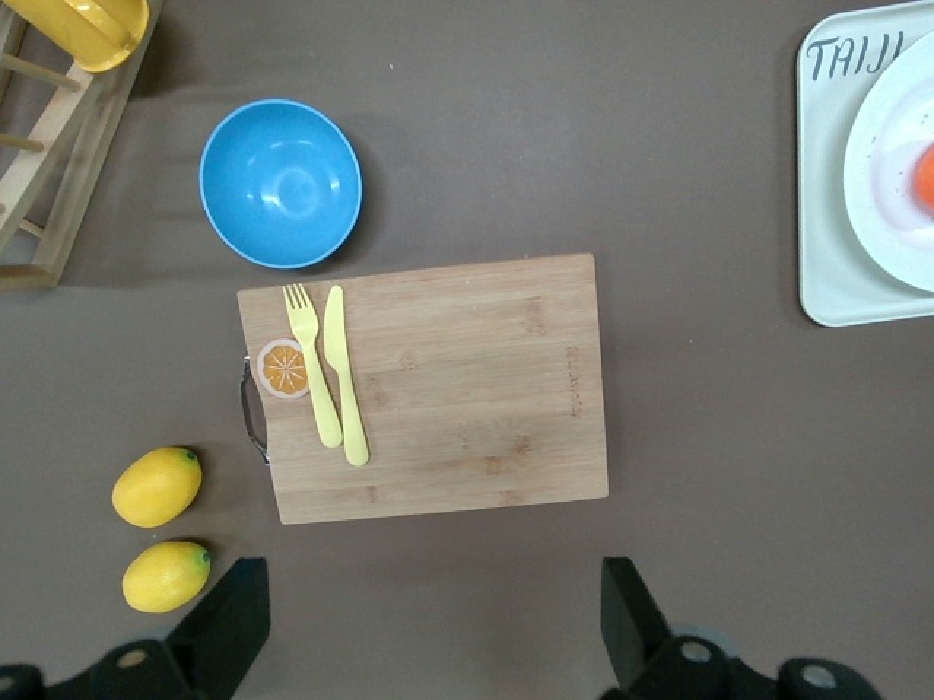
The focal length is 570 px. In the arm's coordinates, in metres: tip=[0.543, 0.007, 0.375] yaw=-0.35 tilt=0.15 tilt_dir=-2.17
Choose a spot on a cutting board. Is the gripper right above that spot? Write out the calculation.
Cutting board: pixel (475, 358)
Where the gripper would land: (475, 330)
Error right in the image ≈ -0.001 m
Error up in the image ≈ -0.026 m
Image right, in the arm's axes = (cos(yaw), sin(yaw)) = (cos(-0.35), sin(-0.35)) = (0.939, -0.343)
Image up, in the arm's axes = (-sin(yaw), cos(yaw)) = (0.343, 0.939)
Move = error right × image right + error up × image up = -0.001 × (0.939, -0.343) + (-0.026) × (0.343, 0.939) = (-0.010, -0.024) m
Goal = tip + move = (0.543, 0.007) + (-0.010, -0.024) = (0.533, -0.017) m
Distance to move = √((-0.010)² + (-0.024)²) = 0.026 m
Lined up (within 0.02 m)? 0.026 ≥ 0.02, so no
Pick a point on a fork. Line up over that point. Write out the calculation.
Fork: pixel (299, 306)
Where the gripper would land: (475, 330)
Error right in the image ≈ -0.161 m
Error up in the image ≈ 0.025 m
Image right, in the arm's axes = (cos(yaw), sin(yaw)) = (cos(-0.35), sin(-0.35)) = (0.939, -0.343)
Image up, in the arm's axes = (-sin(yaw), cos(yaw)) = (0.343, 0.939)
Move = error right × image right + error up × image up = -0.161 × (0.939, -0.343) + 0.025 × (0.343, 0.939) = (-0.143, 0.079) m
Goal = tip + move = (0.543, 0.007) + (-0.143, 0.079) = (0.400, 0.086) m
Distance to move = √((-0.143)² + 0.079²) = 0.163 m
Lined up before the move (within 0.02 m)? 0.163 ≥ 0.02, so no
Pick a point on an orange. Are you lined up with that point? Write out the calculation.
Orange: pixel (280, 363)
Where the gripper would land: (475, 330)
Error right in the image ≈ -0.183 m
Error up in the image ≈ -0.029 m
Image right, in the arm's axes = (cos(yaw), sin(yaw)) = (cos(-0.35), sin(-0.35)) = (0.939, -0.343)
Image up, in the arm's axes = (-sin(yaw), cos(yaw)) = (0.343, 0.939)
Move = error right × image right + error up × image up = -0.183 × (0.939, -0.343) + (-0.029) × (0.343, 0.939) = (-0.182, 0.036) m
Goal = tip + move = (0.543, 0.007) + (-0.182, 0.036) = (0.361, 0.043) m
Distance to move = √((-0.182)² + 0.036²) = 0.186 m
Lined up (within 0.02 m)? 0.186 ≥ 0.02, so no
